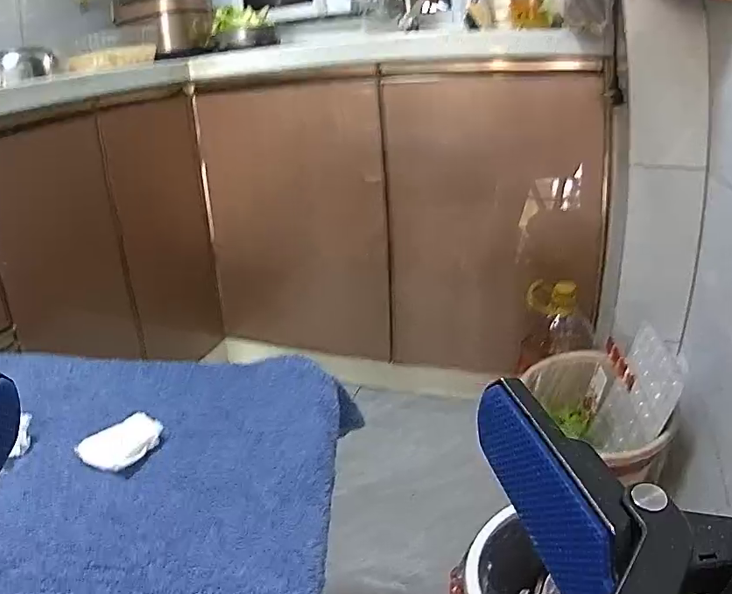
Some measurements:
Question: Point to a small bin.
Answer: column 488, row 572

Question: Which one is farther, camera-wise: the wadded tissue at column 120, row 443 or point column 393, row 244?
Answer: point column 393, row 244

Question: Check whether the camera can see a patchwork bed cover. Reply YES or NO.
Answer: NO

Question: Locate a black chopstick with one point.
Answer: not in frame

Question: Please estimate how far point column 18, row 479 lies from the oil bottle at column 558, row 323. Give it in cm.
Answer: 89.6 centimeters

Question: Give me the depth of point column 315, row 380. Give it in cm.
Answer: 53.4 centimeters

